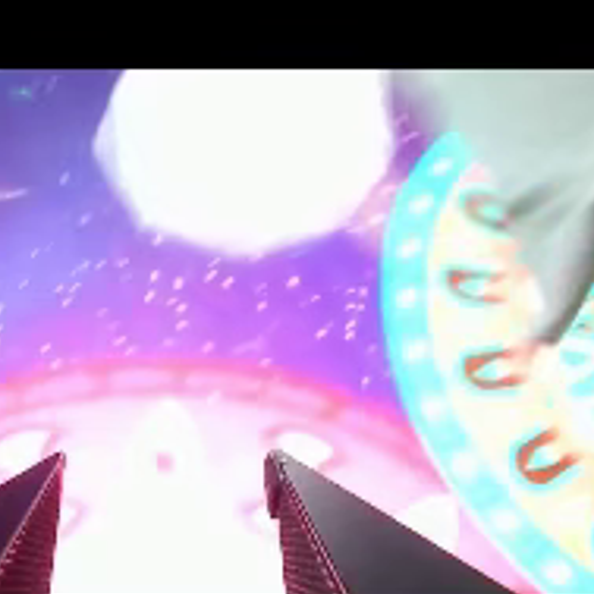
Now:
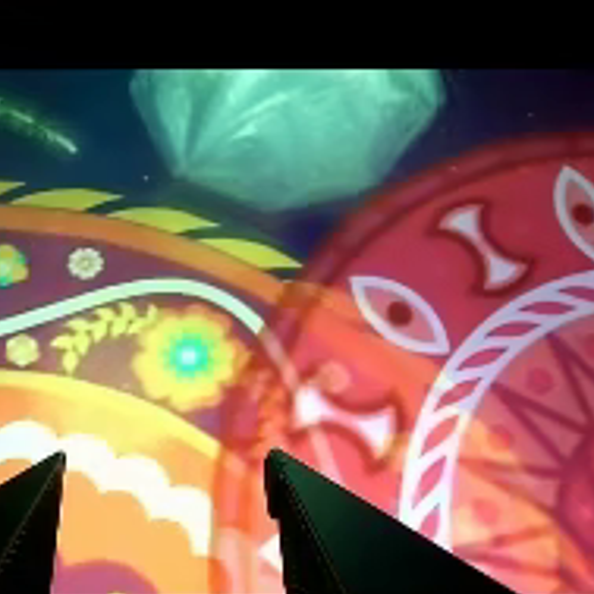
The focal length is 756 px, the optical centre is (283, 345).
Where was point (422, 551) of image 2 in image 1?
on the gripper
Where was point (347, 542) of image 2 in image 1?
on the gripper
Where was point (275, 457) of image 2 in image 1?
on the gripper
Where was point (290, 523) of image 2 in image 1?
on the gripper
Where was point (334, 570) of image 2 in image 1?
on the gripper
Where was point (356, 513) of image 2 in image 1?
on the gripper
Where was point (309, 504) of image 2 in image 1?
on the gripper
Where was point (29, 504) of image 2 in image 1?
on the gripper
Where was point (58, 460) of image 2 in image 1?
on the gripper
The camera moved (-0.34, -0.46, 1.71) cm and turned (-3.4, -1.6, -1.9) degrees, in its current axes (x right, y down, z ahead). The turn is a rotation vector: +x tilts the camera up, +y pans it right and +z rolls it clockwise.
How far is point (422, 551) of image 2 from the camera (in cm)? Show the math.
In image 1: it moves with the camera, so can't triangulate
Depth by eye ≈ 11.4 cm
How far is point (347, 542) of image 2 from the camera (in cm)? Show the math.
In image 1: it moves with the camera, so can't triangulate
Depth by eye ≈ 11.7 cm
